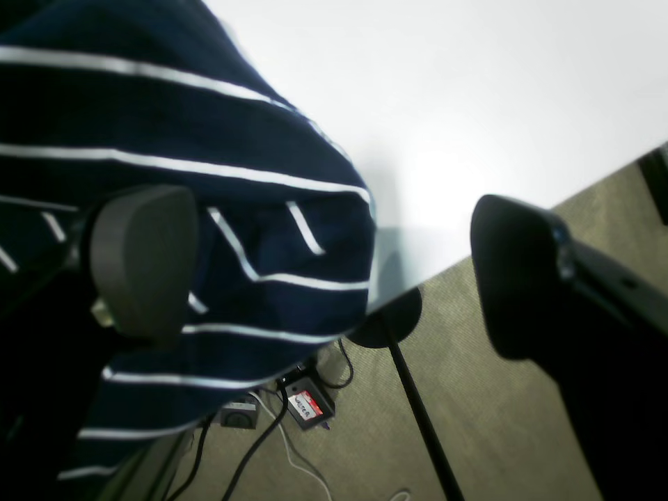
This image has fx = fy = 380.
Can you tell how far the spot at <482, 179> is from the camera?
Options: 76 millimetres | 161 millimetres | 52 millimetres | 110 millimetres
161 millimetres
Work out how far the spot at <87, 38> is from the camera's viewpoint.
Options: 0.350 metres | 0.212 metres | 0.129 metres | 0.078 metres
0.129 metres
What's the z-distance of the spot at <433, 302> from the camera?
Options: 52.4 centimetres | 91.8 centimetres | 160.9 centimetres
91.8 centimetres
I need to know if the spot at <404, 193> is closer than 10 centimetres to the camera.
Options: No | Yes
No
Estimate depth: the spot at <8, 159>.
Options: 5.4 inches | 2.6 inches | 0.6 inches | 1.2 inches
5.4 inches
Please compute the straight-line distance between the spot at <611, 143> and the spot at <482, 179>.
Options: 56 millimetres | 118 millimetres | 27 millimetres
56 millimetres
